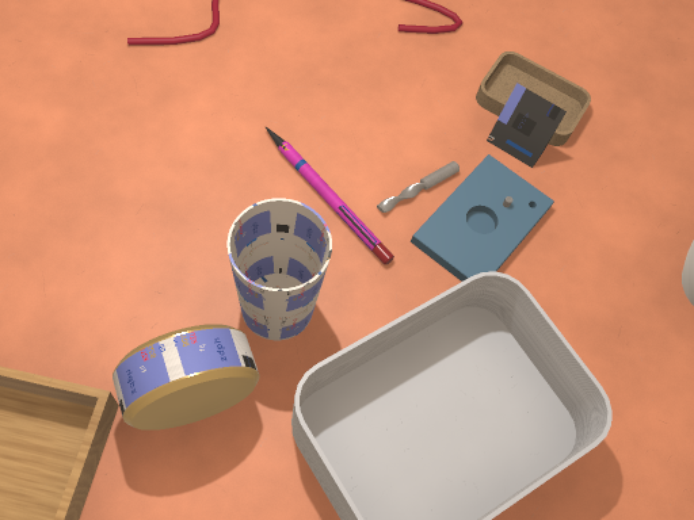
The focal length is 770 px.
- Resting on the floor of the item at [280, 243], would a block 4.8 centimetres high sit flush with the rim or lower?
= yes
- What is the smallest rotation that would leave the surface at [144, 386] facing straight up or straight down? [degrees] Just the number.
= 35
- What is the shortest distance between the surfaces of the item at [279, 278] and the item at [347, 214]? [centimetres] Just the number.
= 5.5
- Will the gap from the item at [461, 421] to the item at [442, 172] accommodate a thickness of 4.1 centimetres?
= yes
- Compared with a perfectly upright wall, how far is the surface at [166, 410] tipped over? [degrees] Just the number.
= 0
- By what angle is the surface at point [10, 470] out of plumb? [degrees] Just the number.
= 90
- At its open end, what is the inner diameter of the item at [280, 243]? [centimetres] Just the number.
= 6.0
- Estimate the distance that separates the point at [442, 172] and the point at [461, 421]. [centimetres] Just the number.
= 19.6
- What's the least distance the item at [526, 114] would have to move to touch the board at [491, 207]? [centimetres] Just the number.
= 1.8
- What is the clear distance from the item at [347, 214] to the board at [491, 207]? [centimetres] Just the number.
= 2.0
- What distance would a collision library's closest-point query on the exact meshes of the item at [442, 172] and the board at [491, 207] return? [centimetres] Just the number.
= 0.9
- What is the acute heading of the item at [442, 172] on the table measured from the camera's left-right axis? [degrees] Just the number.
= 35
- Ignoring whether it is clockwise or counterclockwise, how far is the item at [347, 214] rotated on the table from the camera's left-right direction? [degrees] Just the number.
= 50
